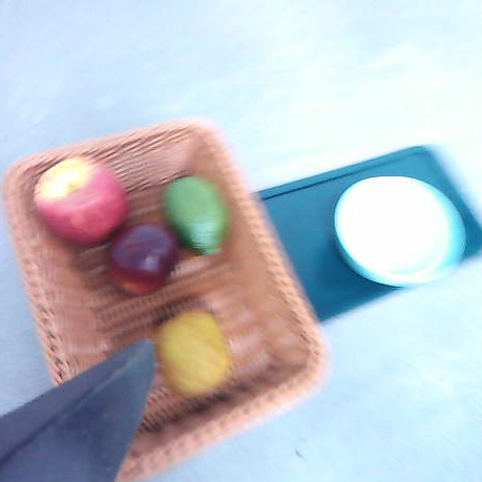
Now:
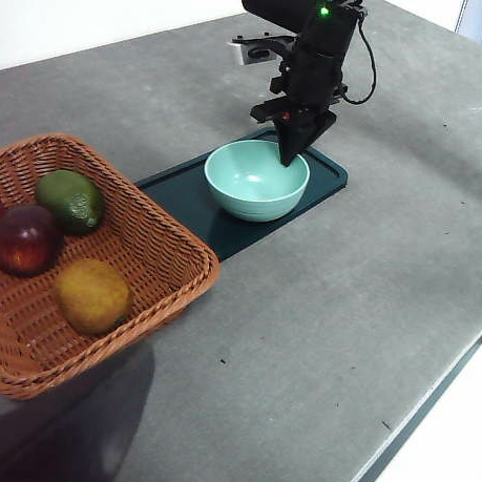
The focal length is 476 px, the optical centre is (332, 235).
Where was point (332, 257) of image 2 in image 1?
[442, 352]
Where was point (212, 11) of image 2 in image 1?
out of view
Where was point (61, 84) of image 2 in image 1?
[210, 18]
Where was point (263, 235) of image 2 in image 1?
[376, 299]
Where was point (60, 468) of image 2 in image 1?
on the gripper
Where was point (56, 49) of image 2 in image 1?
out of view
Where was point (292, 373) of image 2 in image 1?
out of view
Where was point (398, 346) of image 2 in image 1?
out of view
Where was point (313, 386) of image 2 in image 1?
out of view
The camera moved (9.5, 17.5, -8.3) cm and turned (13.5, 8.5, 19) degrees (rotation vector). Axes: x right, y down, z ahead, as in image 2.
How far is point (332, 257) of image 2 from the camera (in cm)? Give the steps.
Match in image 1: (442, 352)
Lens distortion: small
Without the rotation = (442, 352) rotated by (-13.5, -8.5, -19) degrees = (429, 439)
Parallax in y = 439 - 257 = 182 px
Pixels from centre = 439 - 235 = 204 px
Depth = (focal length * move down - pixels from centre * move ahead) / parallax = (476 * 17.5 - 204 * (-8.3)) / 182 = (8330 - (-1693.2)) / 182 = 10023.2 / 182 = 55.1 cm
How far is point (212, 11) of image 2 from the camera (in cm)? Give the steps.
Match in image 1: out of view, so can't triangulate
Estimated depth ≈ 96.5 cm
